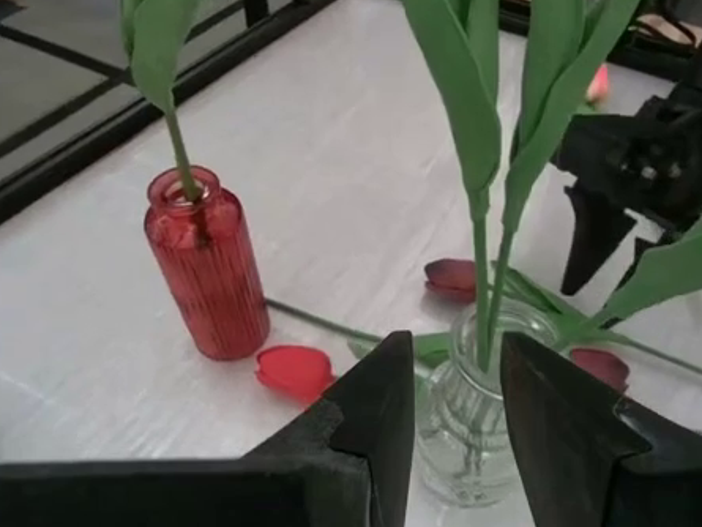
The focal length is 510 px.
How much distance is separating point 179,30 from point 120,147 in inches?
14.50

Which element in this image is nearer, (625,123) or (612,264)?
(625,123)

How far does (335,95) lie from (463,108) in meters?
0.435

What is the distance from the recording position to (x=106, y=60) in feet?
7.184

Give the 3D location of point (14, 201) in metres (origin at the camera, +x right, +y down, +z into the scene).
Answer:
(-0.268, -0.050, 0.443)

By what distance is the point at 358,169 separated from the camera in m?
0.484

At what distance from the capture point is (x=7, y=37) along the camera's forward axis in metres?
2.288

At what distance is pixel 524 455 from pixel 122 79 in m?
2.331

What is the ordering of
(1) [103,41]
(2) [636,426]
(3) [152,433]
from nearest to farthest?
(2) [636,426]
(3) [152,433]
(1) [103,41]

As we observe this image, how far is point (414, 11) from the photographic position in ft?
0.450

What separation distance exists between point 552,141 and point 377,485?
0.139 metres

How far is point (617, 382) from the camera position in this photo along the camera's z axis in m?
0.311

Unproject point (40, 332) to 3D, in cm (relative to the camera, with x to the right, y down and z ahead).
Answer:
(-21.2, 4.7, 37.6)

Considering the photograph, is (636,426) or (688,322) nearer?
(636,426)

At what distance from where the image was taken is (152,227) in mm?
279

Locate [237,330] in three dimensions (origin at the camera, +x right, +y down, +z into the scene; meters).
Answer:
(-0.071, 0.043, 0.335)

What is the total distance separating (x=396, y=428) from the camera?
0.076 meters

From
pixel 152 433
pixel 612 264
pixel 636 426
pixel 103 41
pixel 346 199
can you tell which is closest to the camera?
pixel 636 426

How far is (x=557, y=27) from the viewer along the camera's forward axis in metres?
0.146

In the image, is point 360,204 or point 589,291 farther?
point 360,204

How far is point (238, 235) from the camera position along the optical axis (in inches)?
11.47

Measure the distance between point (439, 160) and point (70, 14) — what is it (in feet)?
8.361

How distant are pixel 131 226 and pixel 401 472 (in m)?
0.407
